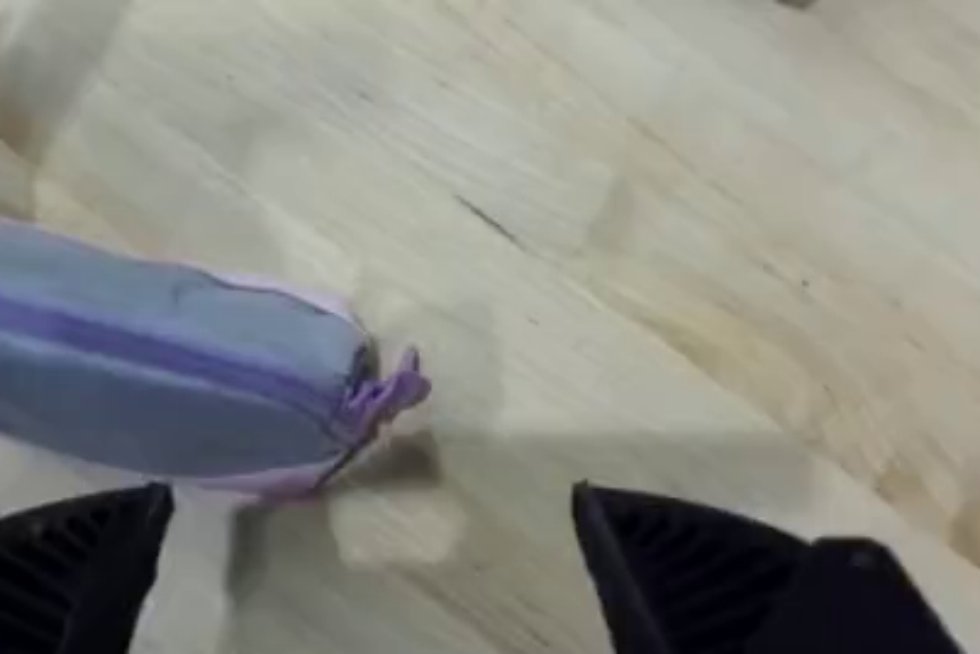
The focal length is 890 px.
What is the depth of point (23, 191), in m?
0.371
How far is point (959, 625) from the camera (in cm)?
34.3
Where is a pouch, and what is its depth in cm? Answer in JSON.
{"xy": [188, 374], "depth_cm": 27.2}
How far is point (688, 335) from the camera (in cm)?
35.2
